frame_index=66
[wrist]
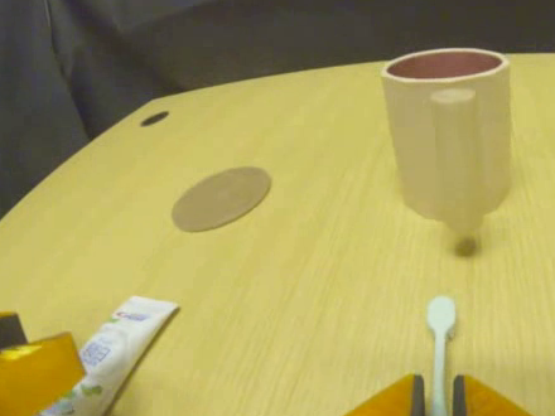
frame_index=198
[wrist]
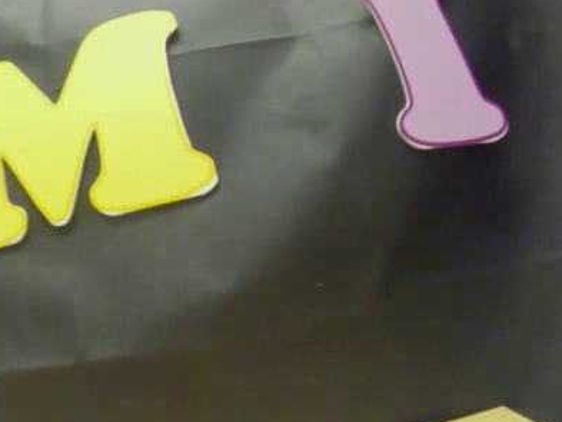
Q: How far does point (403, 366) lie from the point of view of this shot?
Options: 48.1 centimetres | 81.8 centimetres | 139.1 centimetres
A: 48.1 centimetres
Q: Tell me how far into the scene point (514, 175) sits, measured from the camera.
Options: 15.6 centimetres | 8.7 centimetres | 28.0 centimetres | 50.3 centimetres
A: 50.3 centimetres
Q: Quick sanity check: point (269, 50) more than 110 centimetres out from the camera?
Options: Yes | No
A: No
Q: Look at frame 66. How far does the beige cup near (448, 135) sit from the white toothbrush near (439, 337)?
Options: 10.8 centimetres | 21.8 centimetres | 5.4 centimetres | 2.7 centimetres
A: 10.8 centimetres
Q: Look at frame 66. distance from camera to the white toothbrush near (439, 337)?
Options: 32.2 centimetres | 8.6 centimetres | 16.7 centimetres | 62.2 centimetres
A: 16.7 centimetres
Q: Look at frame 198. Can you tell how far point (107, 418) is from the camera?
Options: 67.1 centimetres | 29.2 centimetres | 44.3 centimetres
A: 44.3 centimetres
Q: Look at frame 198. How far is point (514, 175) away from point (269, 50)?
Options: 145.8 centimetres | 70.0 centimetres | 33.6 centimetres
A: 33.6 centimetres
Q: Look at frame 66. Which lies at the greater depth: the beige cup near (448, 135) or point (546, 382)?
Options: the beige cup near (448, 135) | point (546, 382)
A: the beige cup near (448, 135)
